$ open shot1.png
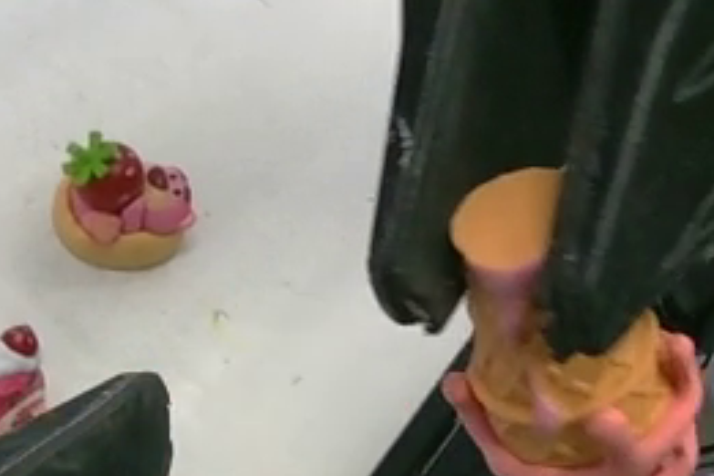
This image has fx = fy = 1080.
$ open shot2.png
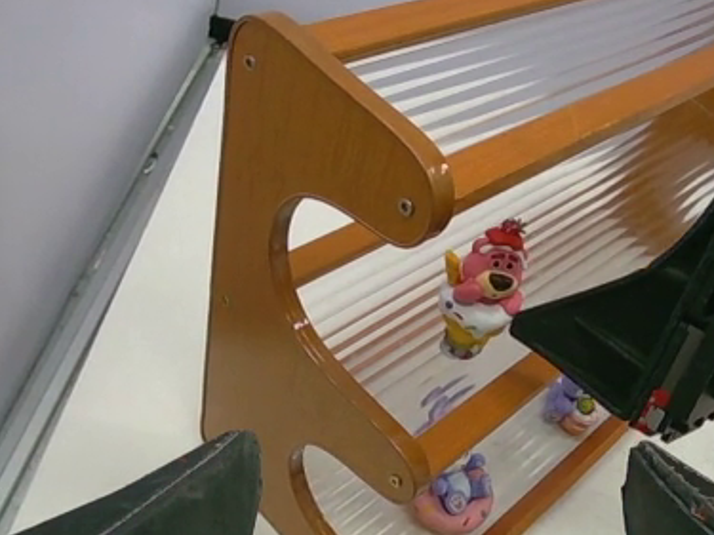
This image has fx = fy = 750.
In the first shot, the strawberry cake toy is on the left.
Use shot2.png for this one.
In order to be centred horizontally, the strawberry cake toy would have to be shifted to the left.
